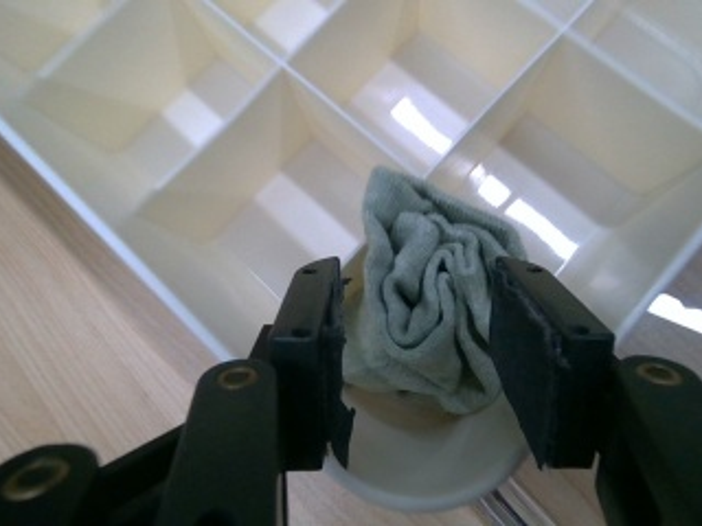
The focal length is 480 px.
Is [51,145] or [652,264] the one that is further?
[51,145]

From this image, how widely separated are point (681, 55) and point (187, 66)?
19.5 cm

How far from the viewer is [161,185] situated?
0.145m

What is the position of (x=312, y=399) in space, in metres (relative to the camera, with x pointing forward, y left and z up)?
(0.072, 0.006, -0.021)

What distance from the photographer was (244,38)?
15.4 centimetres

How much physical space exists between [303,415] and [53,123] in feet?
0.507

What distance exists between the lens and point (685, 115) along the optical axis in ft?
0.424

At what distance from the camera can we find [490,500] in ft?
0.528

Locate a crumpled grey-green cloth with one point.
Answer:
(428, 296)

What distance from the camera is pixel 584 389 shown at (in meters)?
0.067

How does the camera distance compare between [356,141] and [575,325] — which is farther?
[356,141]

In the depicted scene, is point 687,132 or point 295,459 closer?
point 295,459

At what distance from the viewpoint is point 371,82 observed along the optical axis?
194mm

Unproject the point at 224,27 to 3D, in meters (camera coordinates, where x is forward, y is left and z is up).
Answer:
(0.162, 0.042, 0.079)

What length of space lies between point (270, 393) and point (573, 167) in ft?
0.514

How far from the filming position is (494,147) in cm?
18.2

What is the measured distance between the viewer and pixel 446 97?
18.9cm
